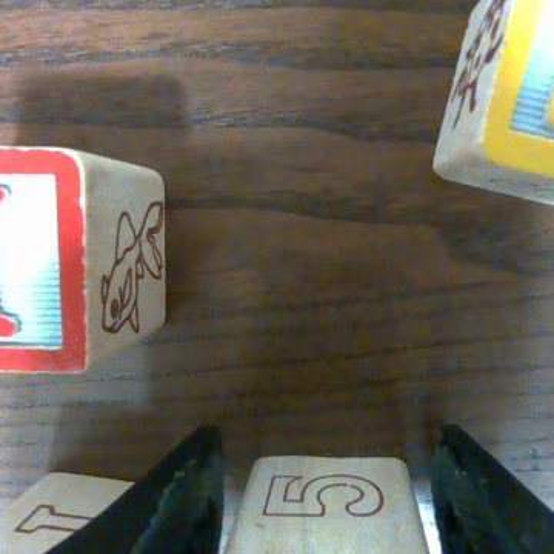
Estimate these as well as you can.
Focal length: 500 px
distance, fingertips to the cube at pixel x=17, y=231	6.3 cm
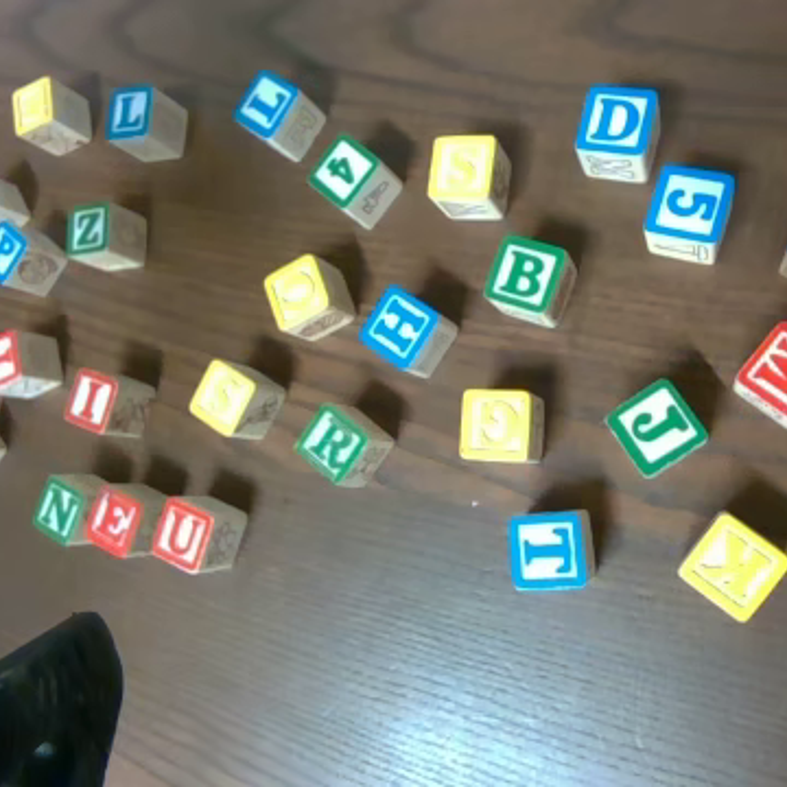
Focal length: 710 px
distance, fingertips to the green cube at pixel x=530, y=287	22.9 cm
